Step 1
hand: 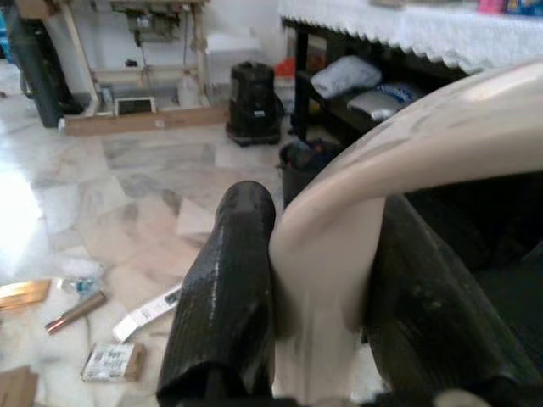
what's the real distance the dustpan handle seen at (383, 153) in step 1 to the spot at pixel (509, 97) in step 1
I'd say 0.025 metres.

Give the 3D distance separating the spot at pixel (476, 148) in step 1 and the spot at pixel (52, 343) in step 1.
1.103 metres

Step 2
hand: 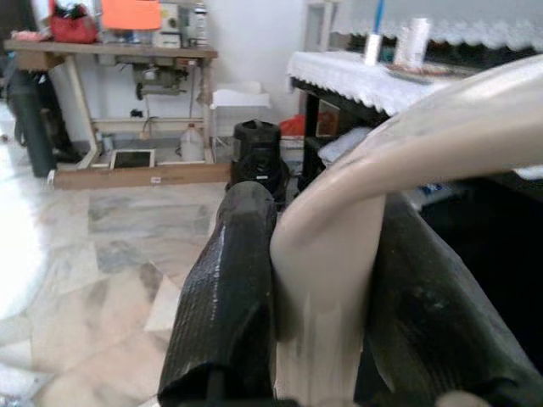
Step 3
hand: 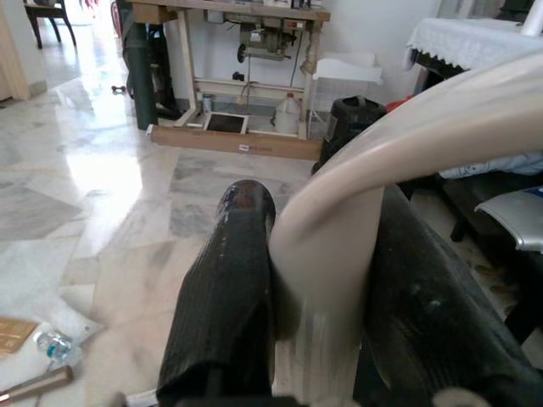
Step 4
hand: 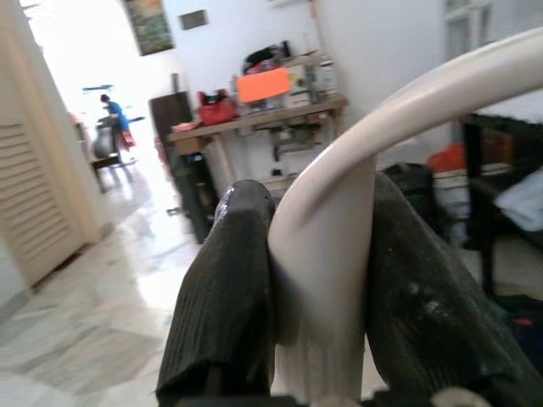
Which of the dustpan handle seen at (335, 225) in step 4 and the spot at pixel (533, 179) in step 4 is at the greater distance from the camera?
I'd go with the spot at pixel (533, 179) in step 4.

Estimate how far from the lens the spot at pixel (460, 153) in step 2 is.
The depth is 0.068 metres.

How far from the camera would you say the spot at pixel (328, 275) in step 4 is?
It's roughly 0.064 metres from the lens.

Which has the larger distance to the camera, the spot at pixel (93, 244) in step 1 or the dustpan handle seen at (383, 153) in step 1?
I'd go with the spot at pixel (93, 244) in step 1.

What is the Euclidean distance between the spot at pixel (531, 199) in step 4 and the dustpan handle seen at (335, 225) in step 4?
Approximately 0.987 metres.

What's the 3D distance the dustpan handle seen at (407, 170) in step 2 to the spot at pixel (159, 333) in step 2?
Somewhere around 1.106 metres.

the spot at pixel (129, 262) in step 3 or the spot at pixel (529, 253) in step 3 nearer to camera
That would be the spot at pixel (529, 253) in step 3.

